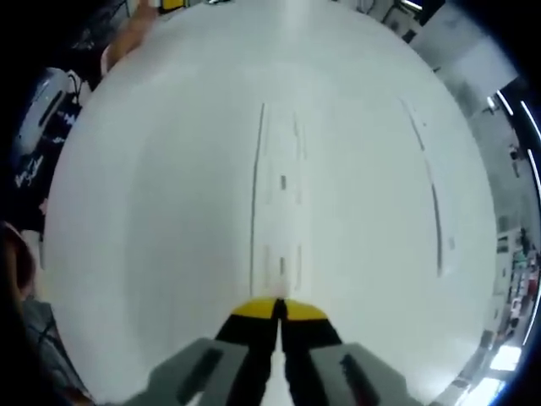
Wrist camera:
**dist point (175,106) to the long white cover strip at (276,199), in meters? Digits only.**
0.140

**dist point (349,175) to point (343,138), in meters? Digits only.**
0.040

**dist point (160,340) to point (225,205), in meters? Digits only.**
0.130

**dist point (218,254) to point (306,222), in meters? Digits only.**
0.069

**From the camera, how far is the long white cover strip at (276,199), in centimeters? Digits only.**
13.3

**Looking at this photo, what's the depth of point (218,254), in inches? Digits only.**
4.7

